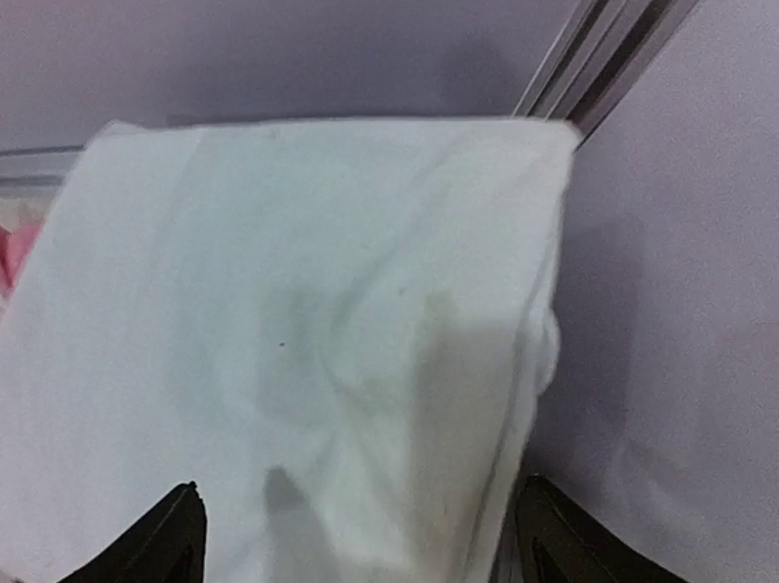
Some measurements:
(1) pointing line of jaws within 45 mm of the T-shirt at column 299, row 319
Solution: yes
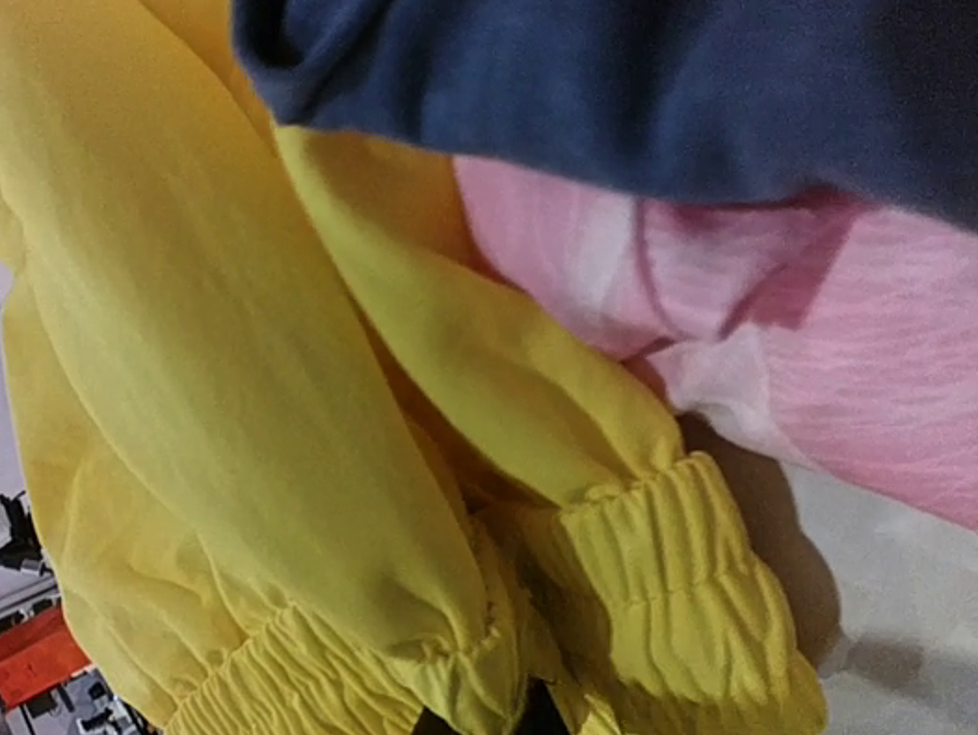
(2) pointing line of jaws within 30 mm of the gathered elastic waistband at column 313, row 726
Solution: no
